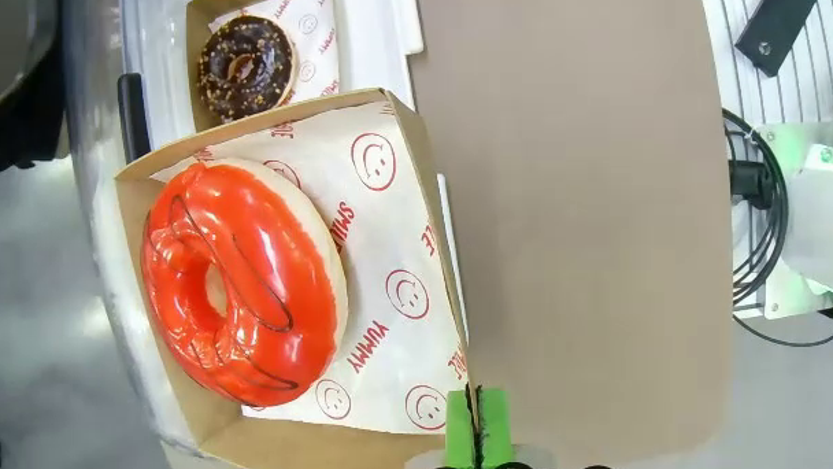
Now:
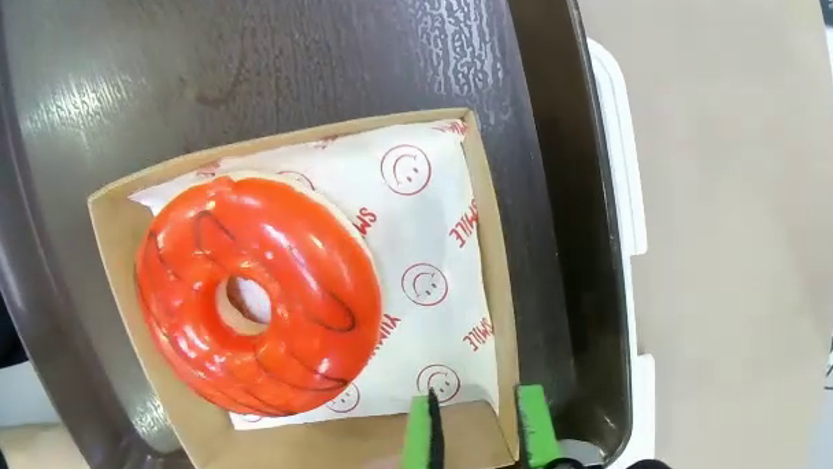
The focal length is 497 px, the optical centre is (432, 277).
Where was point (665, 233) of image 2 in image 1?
[460, 45]
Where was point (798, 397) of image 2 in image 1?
[689, 291]
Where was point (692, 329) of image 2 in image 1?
[508, 161]
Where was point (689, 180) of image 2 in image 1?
out of view
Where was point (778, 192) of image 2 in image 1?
[608, 10]
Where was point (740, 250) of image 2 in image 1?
[561, 69]
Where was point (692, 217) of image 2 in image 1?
[492, 29]
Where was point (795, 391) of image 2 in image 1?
[683, 281]
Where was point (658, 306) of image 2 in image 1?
[459, 126]
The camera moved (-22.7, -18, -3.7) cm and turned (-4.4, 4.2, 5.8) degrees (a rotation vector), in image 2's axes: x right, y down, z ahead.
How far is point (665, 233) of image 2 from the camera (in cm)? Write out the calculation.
Match in image 1: (460, 45)
Lens distortion: too large to triangulate
Depth ≈ 39.8 cm
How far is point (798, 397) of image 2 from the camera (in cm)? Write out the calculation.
Match in image 1: (689, 291)
Lens distortion: too large to triangulate
Depth ≈ 45.5 cm
